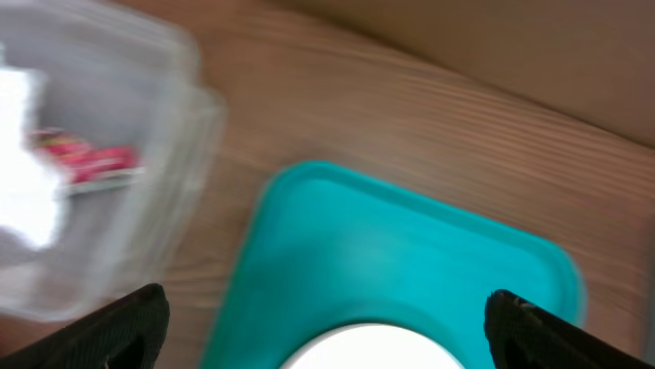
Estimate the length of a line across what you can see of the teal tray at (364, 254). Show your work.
Real size ≈ 31.6 cm
Opposite edges: (237, 265), (573, 265)
Size in pixels = 573 - 237 = 336 px
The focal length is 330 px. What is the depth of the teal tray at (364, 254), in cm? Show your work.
Depth = focal length × real size / size in pixels = 330 × 31.6 / 336 = 31.0 cm
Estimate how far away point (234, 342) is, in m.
0.283
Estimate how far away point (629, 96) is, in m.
0.294
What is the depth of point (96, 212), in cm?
28.6
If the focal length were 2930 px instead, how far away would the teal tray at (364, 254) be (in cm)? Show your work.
Depth = focal length × real size / size in pixels = 2930 × 31.6 / 336 = 275.6 cm
